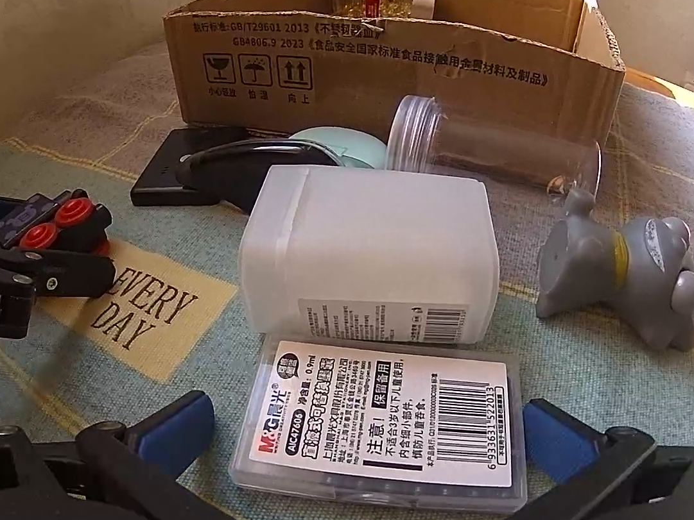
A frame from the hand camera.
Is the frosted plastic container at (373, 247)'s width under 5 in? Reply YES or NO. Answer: YES.
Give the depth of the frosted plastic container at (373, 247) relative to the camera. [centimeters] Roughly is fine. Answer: 15 cm.
